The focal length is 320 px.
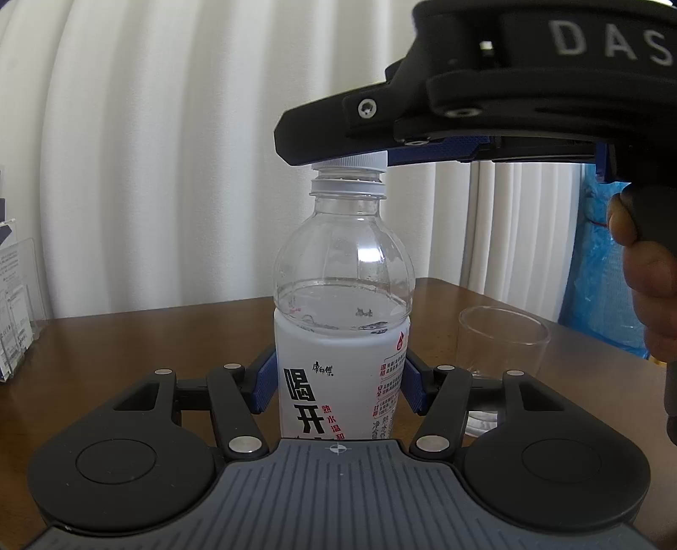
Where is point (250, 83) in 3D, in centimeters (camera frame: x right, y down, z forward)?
(-15.4, -34.6, 43.8)

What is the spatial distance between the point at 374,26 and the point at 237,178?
421mm

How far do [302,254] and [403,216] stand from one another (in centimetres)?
55.1

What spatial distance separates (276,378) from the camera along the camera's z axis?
12.2 centimetres

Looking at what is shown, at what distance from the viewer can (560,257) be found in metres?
0.91

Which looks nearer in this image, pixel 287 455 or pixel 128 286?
pixel 287 455

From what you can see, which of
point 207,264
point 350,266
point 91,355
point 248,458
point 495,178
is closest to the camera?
point 248,458

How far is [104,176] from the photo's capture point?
13.96 inches

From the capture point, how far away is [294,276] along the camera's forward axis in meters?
0.11

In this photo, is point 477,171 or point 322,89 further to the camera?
point 477,171

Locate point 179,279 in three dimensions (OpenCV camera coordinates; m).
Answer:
(-0.265, -0.014, 0.470)

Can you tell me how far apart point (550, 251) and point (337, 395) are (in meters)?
1.00

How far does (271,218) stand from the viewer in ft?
1.74

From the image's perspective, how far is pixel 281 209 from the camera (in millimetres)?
533

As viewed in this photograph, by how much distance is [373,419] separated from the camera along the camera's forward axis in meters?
0.12

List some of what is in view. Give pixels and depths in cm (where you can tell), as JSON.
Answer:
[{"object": "glass", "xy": [500, 345]}, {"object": "bottle", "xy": [341, 322], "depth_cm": 10.6}, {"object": "counter", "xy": [148, 342], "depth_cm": 33.6}]

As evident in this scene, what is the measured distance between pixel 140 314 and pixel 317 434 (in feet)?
1.35

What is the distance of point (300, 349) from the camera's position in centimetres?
11.1
